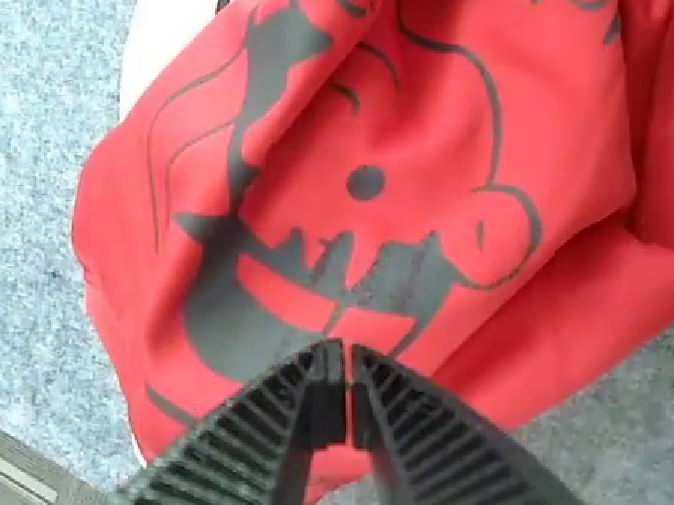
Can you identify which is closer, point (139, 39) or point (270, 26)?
point (270, 26)

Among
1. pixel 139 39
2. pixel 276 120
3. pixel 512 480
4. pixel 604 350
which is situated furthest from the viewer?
pixel 139 39

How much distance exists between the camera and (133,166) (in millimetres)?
200

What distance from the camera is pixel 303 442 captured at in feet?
0.371

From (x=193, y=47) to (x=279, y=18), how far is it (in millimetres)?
37

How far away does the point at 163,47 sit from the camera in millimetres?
220

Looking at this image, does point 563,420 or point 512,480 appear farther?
point 563,420

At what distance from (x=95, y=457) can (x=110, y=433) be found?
0.044 ft

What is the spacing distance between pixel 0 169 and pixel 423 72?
0.718 ft

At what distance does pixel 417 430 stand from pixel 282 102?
88mm

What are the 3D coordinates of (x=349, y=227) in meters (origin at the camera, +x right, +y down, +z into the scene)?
(0.003, -0.006, 0.175)

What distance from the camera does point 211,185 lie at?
16.7 centimetres

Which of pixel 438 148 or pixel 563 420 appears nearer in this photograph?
pixel 438 148

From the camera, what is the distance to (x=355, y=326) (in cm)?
17.1

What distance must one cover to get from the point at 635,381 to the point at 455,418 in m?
0.144

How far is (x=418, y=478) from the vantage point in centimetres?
9.3

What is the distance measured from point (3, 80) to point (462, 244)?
0.792ft

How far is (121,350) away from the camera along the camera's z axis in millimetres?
230

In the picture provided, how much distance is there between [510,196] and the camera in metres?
0.170

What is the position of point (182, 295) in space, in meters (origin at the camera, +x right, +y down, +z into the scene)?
(-0.040, 0.011, 0.181)

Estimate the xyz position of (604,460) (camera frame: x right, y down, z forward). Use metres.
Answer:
(0.090, 0.071, 0.226)

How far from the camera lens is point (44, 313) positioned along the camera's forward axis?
0.309 m

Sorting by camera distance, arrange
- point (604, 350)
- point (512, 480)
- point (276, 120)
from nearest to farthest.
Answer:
point (512, 480) < point (276, 120) < point (604, 350)
